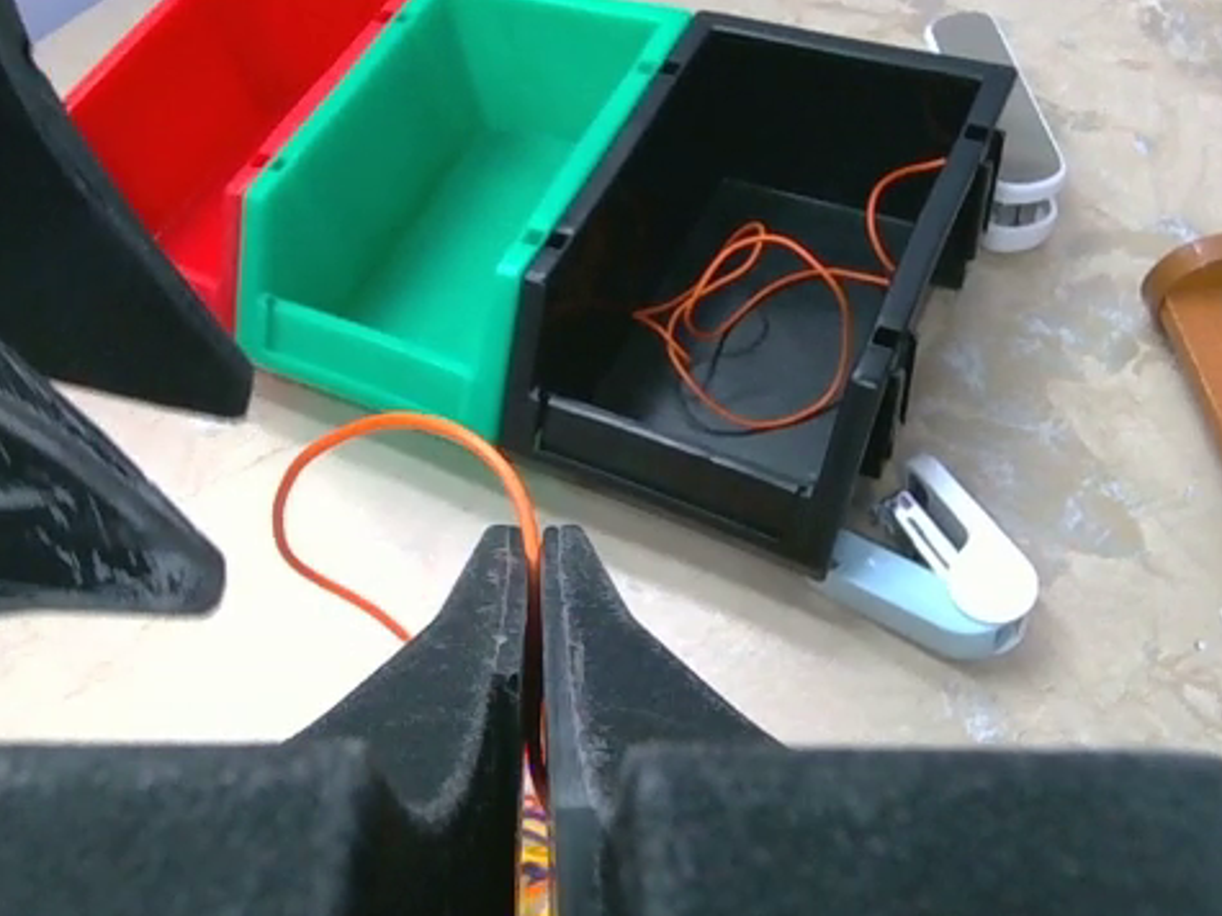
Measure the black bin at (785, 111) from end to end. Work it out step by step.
True size ≈ 18.1 cm
Edge pixels: (652, 503), (843, 39)
Size in the image = √((843 - 652)² + (503 - 39)²) = 502 px
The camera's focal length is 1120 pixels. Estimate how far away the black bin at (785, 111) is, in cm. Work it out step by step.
Distance from the camera = focal length × true size / size in the image = 1120 × 18.1 / 502 = 40.4 cm
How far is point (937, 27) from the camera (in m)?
0.46
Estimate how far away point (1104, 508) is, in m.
0.37
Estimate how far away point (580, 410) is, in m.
0.37
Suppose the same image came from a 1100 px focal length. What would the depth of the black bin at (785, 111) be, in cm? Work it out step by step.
Distance from the camera = focal length × true size / size in the image = 1100 × 18.1 / 502 = 39.7 cm
